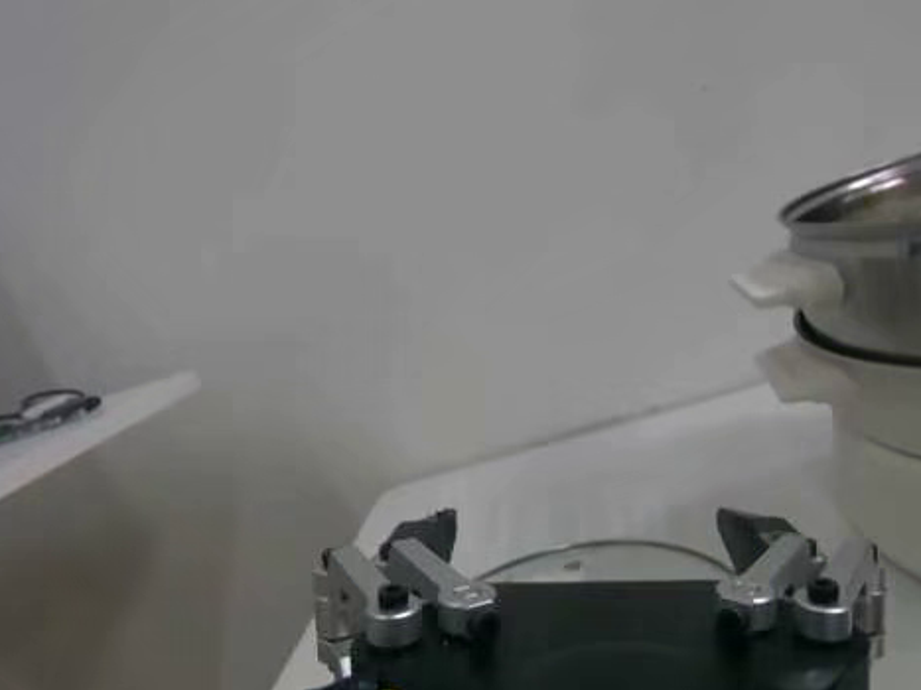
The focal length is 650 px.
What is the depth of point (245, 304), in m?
0.71
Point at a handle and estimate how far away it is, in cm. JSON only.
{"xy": [791, 280], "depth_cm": 35.9}
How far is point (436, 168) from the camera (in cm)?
67.5
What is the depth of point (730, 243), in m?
0.70
